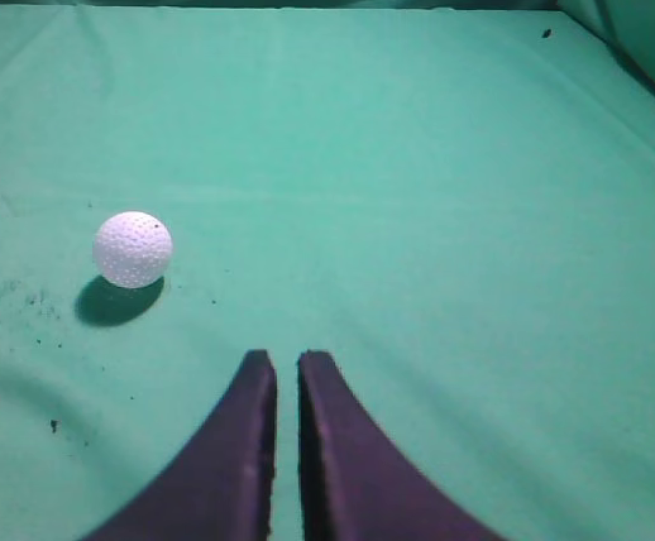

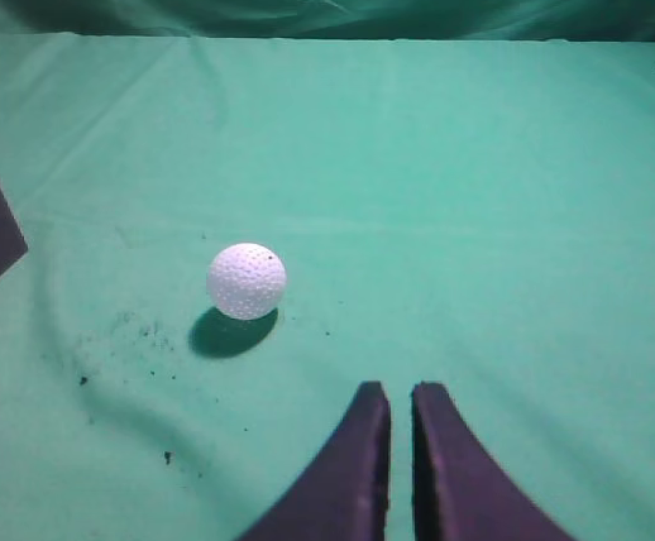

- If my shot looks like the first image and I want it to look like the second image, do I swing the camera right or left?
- Left
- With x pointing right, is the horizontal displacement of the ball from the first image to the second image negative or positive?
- Positive
